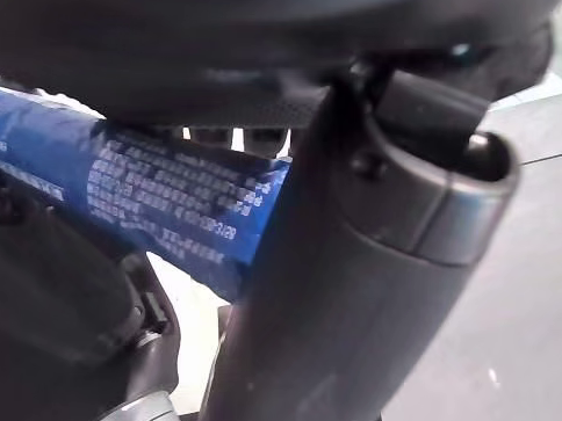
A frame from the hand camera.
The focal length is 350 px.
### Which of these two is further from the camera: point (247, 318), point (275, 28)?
point (247, 318)

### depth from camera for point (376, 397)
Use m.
0.072 metres

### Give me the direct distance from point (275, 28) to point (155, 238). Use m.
0.050 metres

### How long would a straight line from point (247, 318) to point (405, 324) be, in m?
0.030 metres

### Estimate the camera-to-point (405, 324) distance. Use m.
0.064 metres

